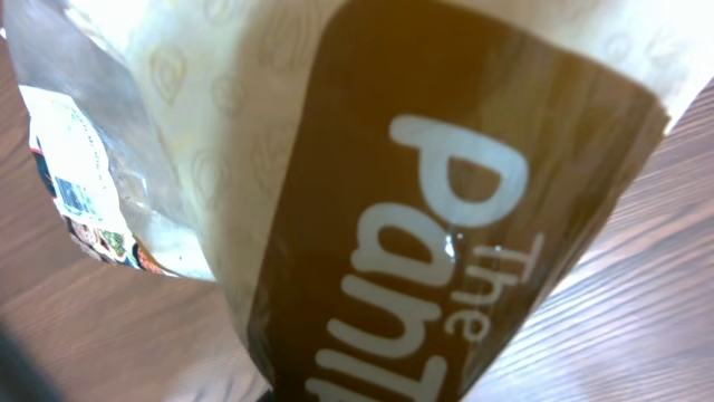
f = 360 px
The image puts the point at (668,256) at a depth of 25.4 cm.
The z-distance from the camera to the point at (105,307) is 33.6 cm.
Of the point at (606,306) and the point at (34,334), the more distant from the viewpoint is the point at (34,334).
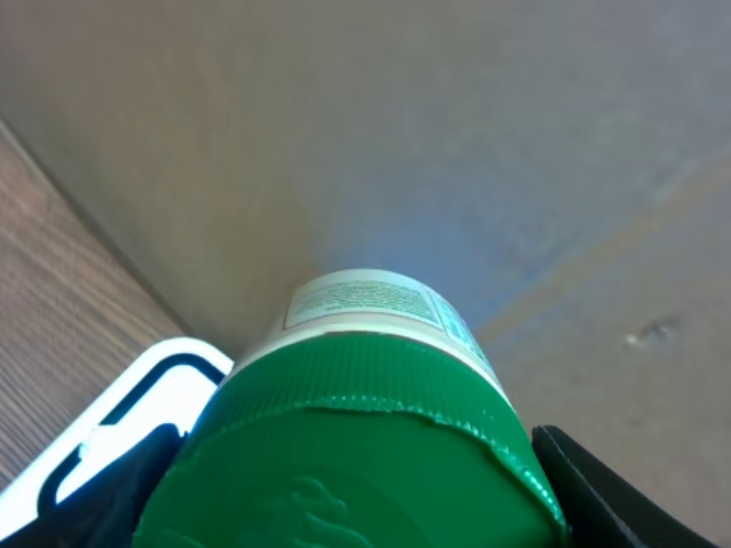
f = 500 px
The image puts the point at (111,262) at a depth of 33.3 cm.
The z-distance from the camera to the point at (264,165) is 24.7 cm.
Of the point at (6,506) and the point at (264,218), the more distant from the viewpoint is the point at (264,218).
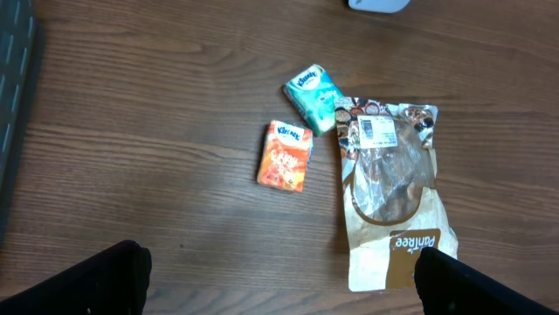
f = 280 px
The image puts the point at (499,136) at a depth of 43.0 cm.
The z-distance from the camera to the point at (42,290) is 6.1 cm.
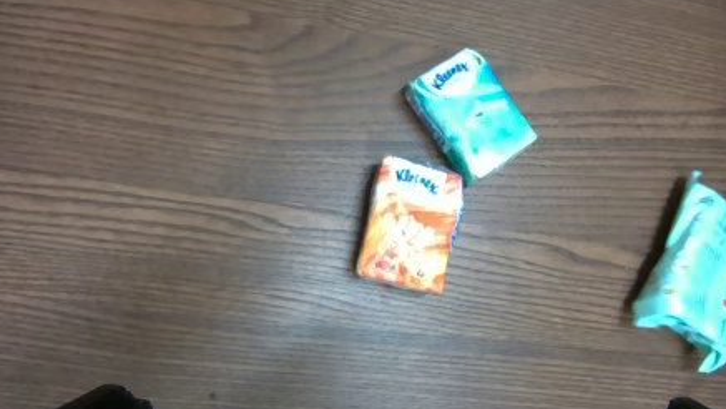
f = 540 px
The image puts the point at (112,19) at a depth of 34.0 cm.
The z-distance from the camera to the point at (294,32) is 35.7 cm.
